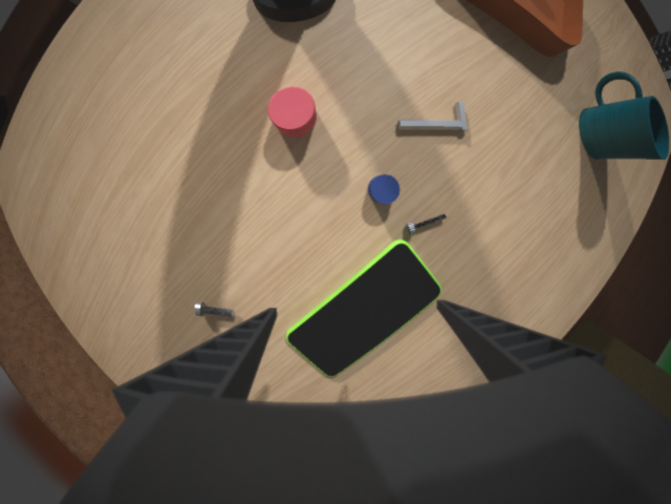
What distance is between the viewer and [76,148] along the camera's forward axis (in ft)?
0.710

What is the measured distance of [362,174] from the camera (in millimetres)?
240

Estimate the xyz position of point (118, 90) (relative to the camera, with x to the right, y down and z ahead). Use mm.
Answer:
(-249, -185, 206)

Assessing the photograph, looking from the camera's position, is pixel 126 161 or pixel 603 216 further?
pixel 603 216

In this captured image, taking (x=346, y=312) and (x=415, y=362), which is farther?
(x=415, y=362)

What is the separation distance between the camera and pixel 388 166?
238mm

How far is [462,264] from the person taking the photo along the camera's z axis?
0.857ft

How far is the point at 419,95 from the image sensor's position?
0.223 metres

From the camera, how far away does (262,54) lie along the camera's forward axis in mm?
209

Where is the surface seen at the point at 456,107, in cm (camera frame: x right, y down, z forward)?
(11.6, -13.9, 22.0)

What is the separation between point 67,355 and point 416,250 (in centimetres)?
53.5

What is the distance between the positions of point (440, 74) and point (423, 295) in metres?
0.223

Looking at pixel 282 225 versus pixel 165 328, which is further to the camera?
pixel 165 328

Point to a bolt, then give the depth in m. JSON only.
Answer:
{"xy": [423, 224], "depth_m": 0.243}

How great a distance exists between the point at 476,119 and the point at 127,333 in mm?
478

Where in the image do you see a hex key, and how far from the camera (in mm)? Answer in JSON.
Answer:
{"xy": [437, 123], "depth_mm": 221}

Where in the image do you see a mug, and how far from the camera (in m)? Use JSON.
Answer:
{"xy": [609, 133], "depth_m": 0.179}

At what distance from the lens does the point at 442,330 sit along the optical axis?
0.278 metres

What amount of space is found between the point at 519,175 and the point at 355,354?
0.260 metres

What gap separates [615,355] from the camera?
3.153 feet

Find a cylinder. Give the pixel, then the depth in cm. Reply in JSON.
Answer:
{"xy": [293, 111], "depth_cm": 19.7}

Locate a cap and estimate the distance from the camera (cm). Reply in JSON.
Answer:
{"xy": [384, 189], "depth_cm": 22.3}

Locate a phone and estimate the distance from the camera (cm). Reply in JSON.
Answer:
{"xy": [365, 310], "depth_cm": 26.0}
